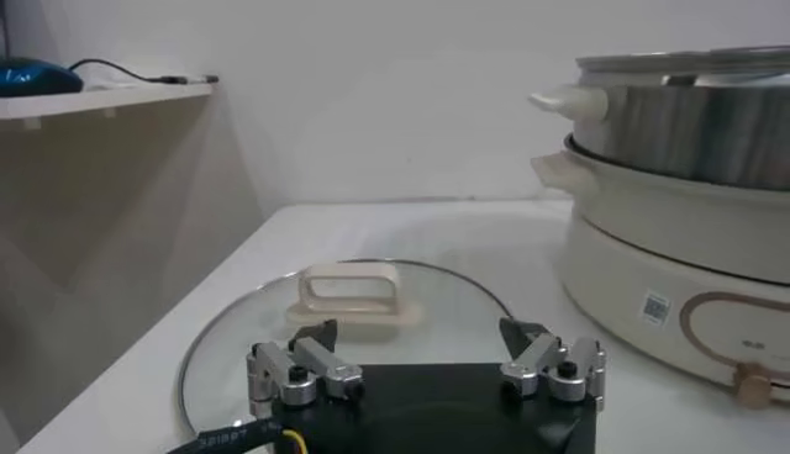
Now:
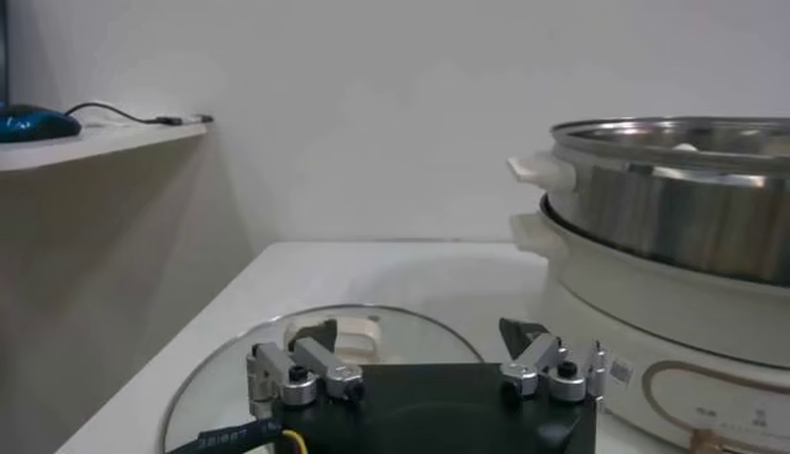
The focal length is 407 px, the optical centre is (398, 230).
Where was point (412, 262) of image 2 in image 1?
[427, 220]
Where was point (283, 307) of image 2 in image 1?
[297, 264]
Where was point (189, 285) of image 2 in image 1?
[202, 253]
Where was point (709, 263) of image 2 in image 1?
[762, 178]
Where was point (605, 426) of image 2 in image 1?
[637, 367]
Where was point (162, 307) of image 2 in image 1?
[176, 276]
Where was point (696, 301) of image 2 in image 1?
[745, 223]
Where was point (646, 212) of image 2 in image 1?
[688, 129]
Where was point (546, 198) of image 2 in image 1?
[571, 137]
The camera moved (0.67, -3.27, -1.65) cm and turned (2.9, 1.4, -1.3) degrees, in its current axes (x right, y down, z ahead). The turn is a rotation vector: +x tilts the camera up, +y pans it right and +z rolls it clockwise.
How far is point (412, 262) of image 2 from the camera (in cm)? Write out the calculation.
Match in image 1: (427, 220)
Lens distortion: small
With the camera's turn undone = (427, 220) rotated by (-2.9, -1.4, 1.3) degrees = (417, 241)
Shift in y = 241 − 262 = -21 px
Pixels from centre = 241 − 230 = 11 px
Depth = (focal length × move down − pixels from centre × move ahead) / shift = (407 × (-3.27) − 11 × (-1.65)) / (-21) = (-1330.89 − (-18.15)) / (-21) = -1312.74 / (-21) = 62.5 cm
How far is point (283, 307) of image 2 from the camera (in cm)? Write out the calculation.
Match in image 1: (297, 264)
Lens distortion: small
With the camera's turn undone = (297, 264) rotated by (-2.9, -1.4, 1.3) degrees = (285, 283)
Shift in y = 283 − 307 = -24 px
Pixels from centre = 283 − 230 = 53 px
Depth = (focal length × move down − pixels from centre × move ahead) / shift = (407 × (-3.27) − 53 × (-1.65)) / (-24) = (-1330.89 − (-87.45)) / (-24) = -1243.44 / (-24) = 51.8 cm
